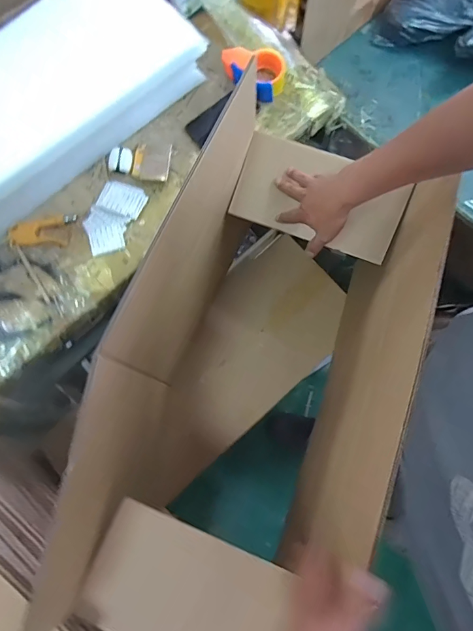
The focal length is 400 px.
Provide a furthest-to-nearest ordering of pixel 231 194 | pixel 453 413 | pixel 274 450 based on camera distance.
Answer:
pixel 274 450 > pixel 231 194 > pixel 453 413

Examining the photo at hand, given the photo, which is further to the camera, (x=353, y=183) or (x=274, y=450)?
(x=274, y=450)

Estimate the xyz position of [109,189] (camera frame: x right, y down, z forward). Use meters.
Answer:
(-0.270, -0.268, 0.842)

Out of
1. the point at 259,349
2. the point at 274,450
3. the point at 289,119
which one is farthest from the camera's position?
the point at 274,450

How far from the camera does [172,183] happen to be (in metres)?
0.864

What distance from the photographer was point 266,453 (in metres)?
1.489

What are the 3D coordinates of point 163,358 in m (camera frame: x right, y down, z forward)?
(-0.128, 0.075, 0.697)

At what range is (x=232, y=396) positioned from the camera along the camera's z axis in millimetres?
941

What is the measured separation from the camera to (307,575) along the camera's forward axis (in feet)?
1.729

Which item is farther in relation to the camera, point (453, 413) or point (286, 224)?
point (286, 224)

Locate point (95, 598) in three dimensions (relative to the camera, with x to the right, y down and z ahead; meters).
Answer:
(-0.186, 0.373, 0.524)

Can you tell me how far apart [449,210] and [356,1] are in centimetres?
75.6

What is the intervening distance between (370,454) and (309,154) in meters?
0.515

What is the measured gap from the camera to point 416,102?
997mm

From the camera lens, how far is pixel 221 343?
3.182 ft

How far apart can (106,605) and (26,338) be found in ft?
1.597

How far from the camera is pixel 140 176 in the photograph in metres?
0.857

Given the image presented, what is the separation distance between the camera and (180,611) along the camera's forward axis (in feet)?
1.652

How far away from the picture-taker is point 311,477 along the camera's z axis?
634mm

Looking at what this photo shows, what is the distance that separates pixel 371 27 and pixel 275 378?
3.093 feet

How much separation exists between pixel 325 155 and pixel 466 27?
636 millimetres

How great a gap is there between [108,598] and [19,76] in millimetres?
928

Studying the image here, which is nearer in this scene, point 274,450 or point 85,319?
point 85,319
